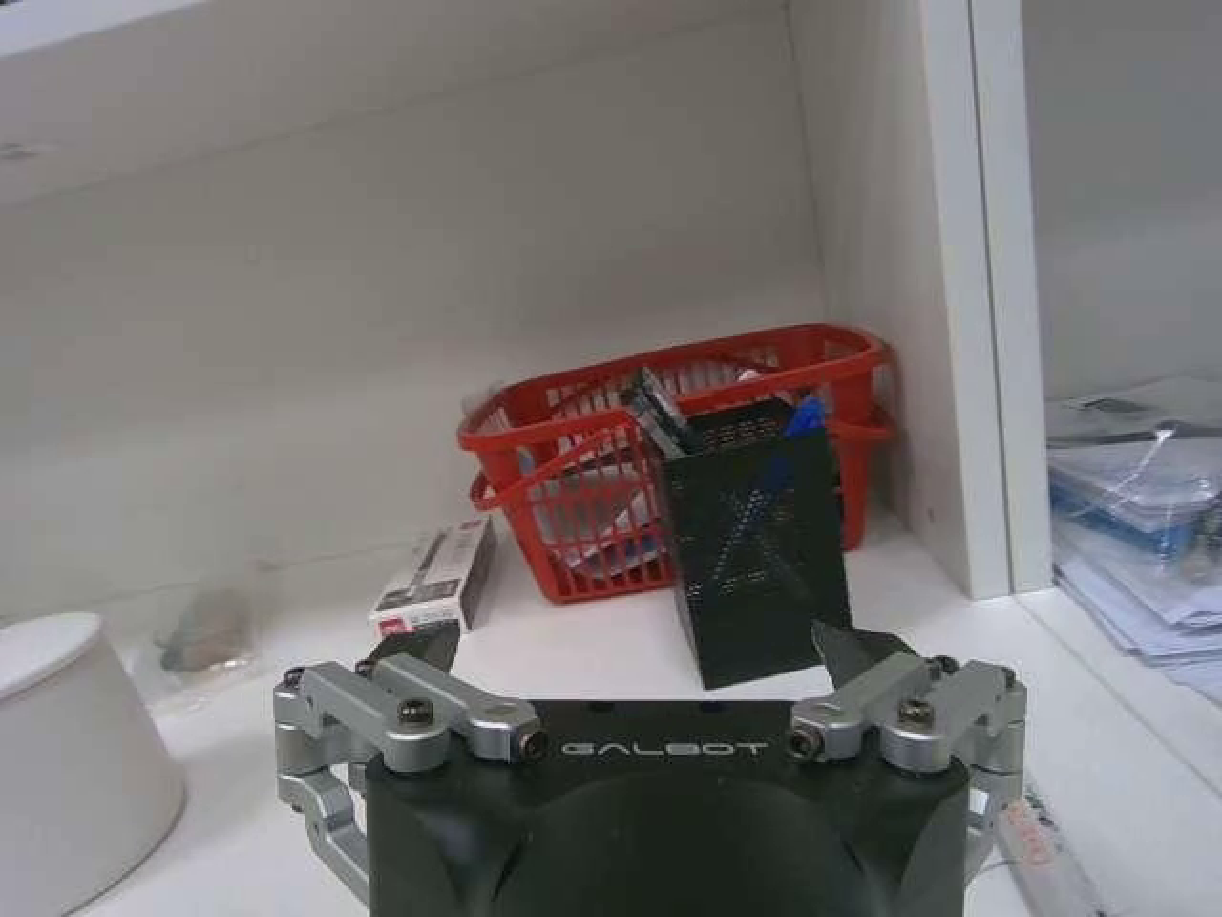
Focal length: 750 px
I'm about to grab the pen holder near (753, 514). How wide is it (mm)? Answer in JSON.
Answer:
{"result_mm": 73}
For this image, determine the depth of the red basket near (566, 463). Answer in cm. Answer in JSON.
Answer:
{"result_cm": 39.7}
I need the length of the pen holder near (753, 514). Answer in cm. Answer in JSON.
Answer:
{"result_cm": 13.0}
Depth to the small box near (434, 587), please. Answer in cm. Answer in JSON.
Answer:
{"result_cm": 46.3}
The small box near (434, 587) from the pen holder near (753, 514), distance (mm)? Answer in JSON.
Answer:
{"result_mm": 230}
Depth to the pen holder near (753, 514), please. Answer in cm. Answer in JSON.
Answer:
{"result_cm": 31.6}
